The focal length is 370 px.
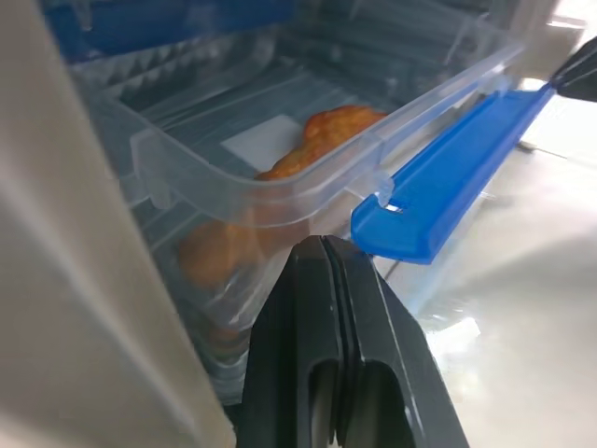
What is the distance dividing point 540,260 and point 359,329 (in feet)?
0.742

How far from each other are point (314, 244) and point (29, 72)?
68 millimetres

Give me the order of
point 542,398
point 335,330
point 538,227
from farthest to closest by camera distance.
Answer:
point 538,227
point 542,398
point 335,330

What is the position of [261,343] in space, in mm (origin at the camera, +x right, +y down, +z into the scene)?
(-7, 21, 65)

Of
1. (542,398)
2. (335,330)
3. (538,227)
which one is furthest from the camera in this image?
(538,227)

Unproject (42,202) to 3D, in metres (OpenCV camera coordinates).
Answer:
(-0.050, -0.005, 0.072)

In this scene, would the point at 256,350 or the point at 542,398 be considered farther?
the point at 542,398

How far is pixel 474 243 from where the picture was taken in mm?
247

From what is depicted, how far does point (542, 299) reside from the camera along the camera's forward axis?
0.215 m

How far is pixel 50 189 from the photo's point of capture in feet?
0.242

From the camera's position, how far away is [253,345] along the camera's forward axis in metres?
0.066

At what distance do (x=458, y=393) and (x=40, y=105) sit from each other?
0.200 meters

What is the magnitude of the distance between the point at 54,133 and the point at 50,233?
2.1 cm

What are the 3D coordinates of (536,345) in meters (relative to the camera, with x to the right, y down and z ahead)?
(0.128, 0.064, 0.195)

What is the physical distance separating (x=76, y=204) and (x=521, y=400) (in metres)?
0.203

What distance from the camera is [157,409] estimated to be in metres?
0.072

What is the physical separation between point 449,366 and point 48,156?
7.64 inches

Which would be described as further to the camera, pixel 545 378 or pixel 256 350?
pixel 545 378

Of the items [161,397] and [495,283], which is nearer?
[161,397]

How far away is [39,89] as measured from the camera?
73mm

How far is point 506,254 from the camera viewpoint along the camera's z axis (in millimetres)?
240

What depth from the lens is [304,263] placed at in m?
0.076

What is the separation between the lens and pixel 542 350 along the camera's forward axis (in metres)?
0.193
